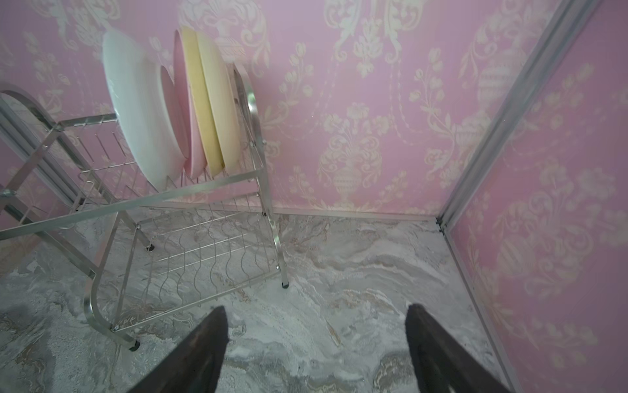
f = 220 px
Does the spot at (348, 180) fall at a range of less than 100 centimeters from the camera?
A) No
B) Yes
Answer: B)
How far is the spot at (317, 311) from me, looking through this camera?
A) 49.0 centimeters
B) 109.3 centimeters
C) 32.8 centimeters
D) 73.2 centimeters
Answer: A)
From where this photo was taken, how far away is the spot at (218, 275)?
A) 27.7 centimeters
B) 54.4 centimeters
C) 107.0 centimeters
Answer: B)
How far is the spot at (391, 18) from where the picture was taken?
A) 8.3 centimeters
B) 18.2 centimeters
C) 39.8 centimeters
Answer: C)
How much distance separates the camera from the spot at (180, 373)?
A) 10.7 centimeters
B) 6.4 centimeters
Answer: B)
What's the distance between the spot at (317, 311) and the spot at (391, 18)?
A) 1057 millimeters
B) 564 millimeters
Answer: B)
